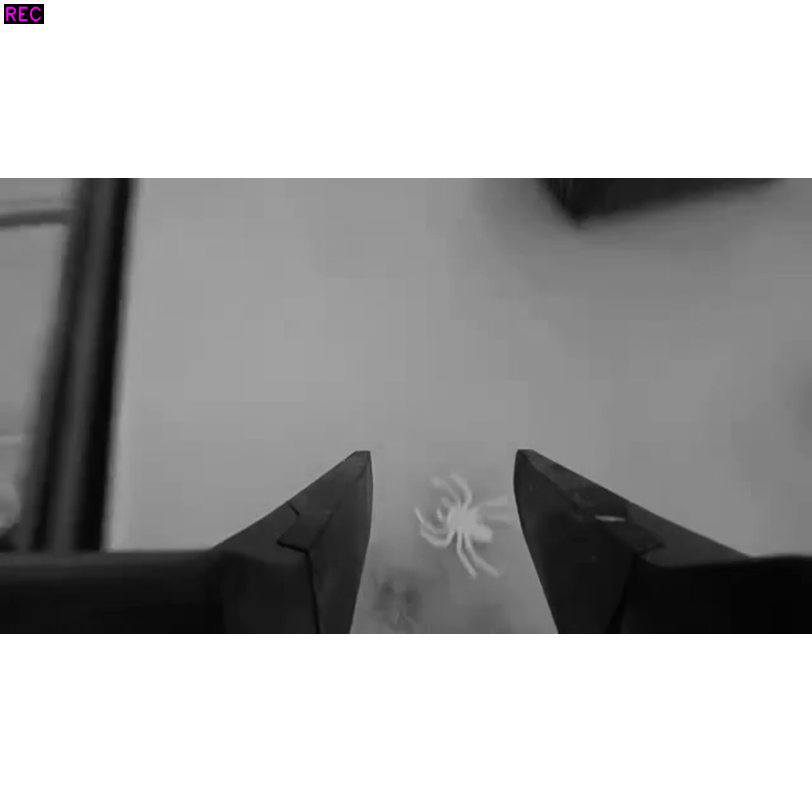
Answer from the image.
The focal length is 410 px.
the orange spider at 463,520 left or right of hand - Right
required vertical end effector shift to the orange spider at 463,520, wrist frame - 34 mm down
